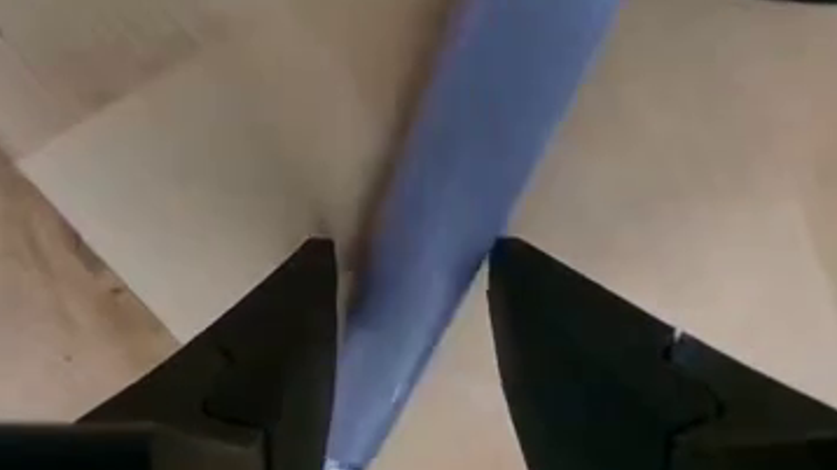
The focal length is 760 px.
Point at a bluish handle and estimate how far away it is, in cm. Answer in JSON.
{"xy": [464, 178], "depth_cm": 9.9}
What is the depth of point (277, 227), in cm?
10.8
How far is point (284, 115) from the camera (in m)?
0.100
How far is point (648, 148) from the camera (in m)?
0.102
